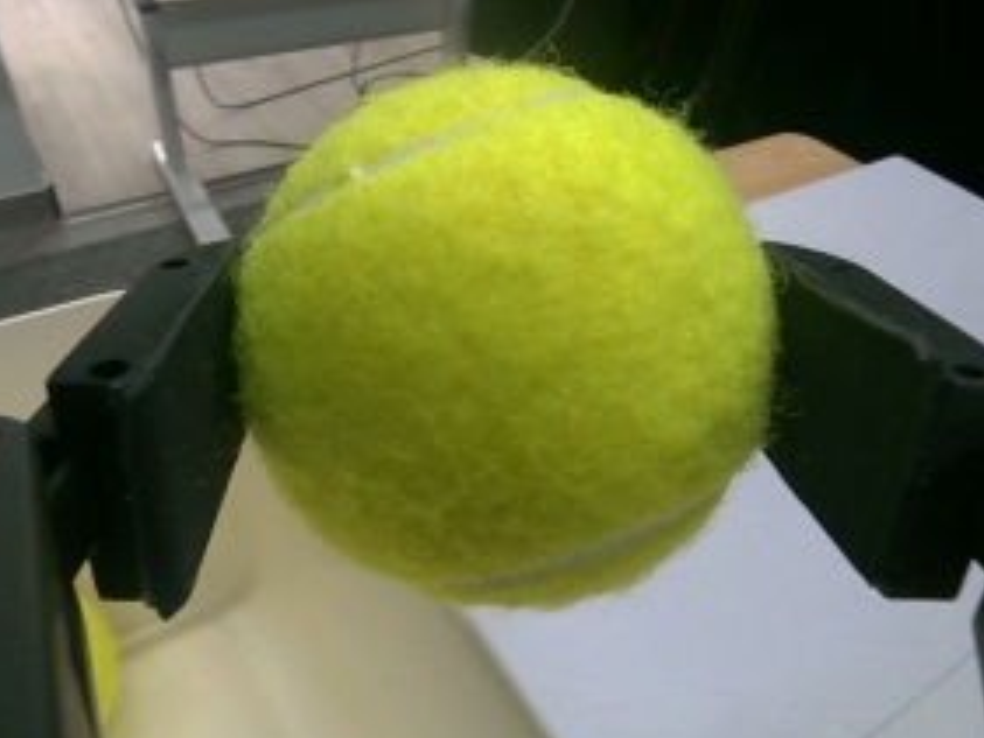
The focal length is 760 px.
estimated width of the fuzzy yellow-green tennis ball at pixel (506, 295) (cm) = 6.7
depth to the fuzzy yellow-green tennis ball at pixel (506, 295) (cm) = 8.1
